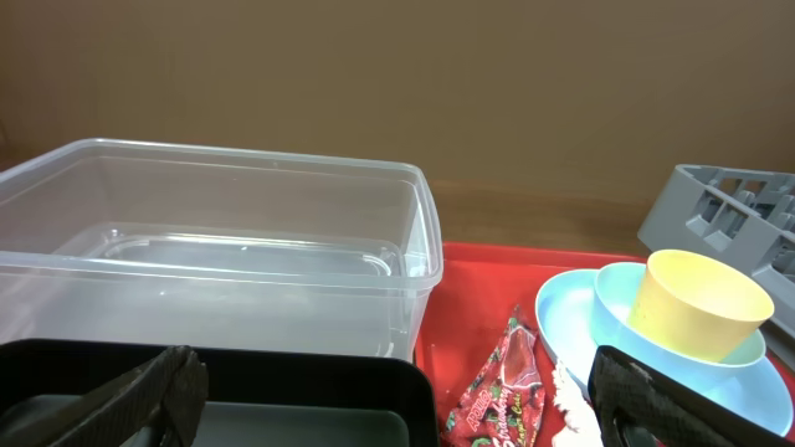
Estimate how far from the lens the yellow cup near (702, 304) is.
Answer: 28.0 centimeters
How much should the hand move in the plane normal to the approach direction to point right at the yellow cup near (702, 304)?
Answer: right 21.5 centimeters, down 10.2 centimeters
